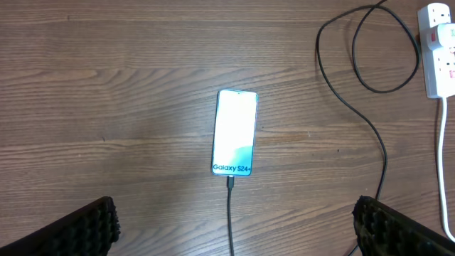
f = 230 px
Input: Which way, and how far, should the hand shift sideways to be centered on the phone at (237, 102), in mm?
Output: right by 18 mm
Input: What's the range from the camera to the phone, in mm?
Output: approximately 436 mm
